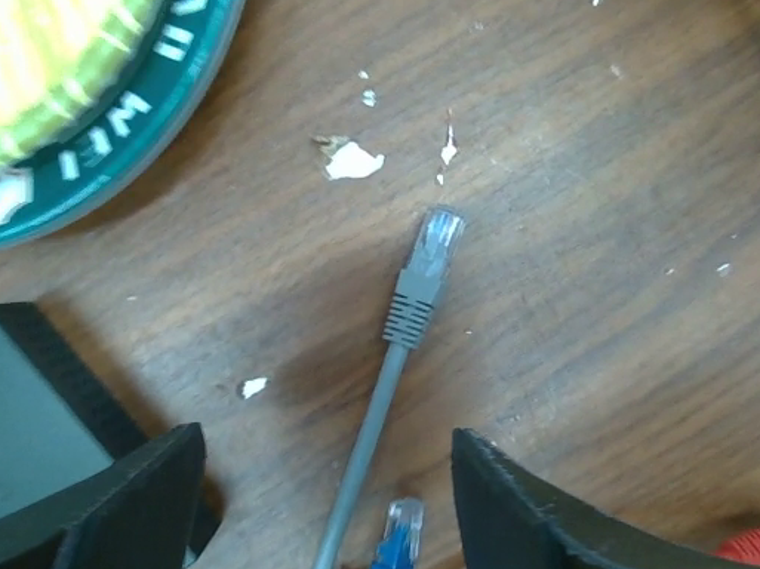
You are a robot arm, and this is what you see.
> Toward which side of the photo does the grey plug @ [436, 239] have to be moved to sit in line with the gripper?
left
> Is the gripper to the left or right of the blue plug @ [393, 531] in the image?
left
> fingertips past the grey plug @ [436, 239] after moving the gripper 0.09 m forward? (Y/N)
Y
